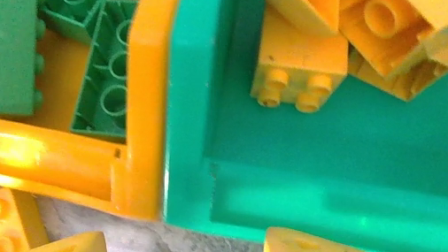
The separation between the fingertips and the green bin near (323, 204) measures 41 mm.
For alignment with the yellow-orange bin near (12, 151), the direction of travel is left.
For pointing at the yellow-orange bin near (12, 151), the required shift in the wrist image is up.
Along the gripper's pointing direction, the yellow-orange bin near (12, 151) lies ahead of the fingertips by 31 mm.
